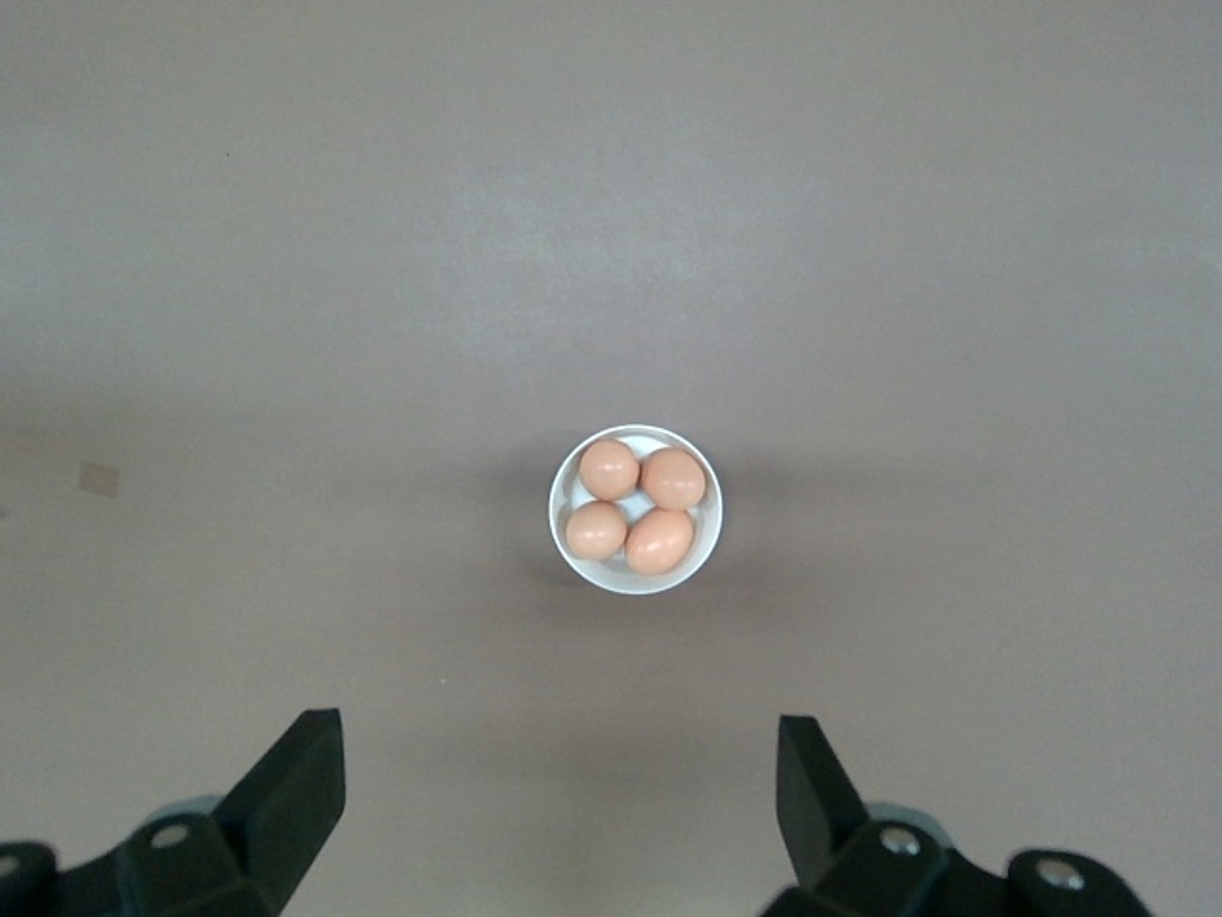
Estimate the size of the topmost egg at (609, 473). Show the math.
Physical span ≈ 4.1 cm
Edges: (609, 440), (609, 499)
Span in pixels = 499 − 440 = 59 px
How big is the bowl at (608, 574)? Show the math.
Physical span ≈ 12.2 cm
Edges: (548, 510), (722, 510)
Span in pixels = 722 − 548 = 174 px
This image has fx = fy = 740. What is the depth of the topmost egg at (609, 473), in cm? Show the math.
Depth = focal length × physical span / span in pixels = 740 × 4.1 / 59 = 51.4 cm
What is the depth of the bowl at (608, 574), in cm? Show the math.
Depth = focal length × physical span / span in pixels = 740 × 12.2 / 174 = 51.9 cm
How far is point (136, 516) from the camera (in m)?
0.564
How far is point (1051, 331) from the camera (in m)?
0.535
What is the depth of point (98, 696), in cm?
58.8
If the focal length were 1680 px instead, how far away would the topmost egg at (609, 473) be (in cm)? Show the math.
Depth = focal length × physical span / span in pixels = 1680 × 4.1 / 59 = 116.7 cm
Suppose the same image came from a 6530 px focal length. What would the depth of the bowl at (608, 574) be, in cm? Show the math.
Depth = focal length × physical span / span in pixels = 6530 × 12.2 / 174 = 457.9 cm
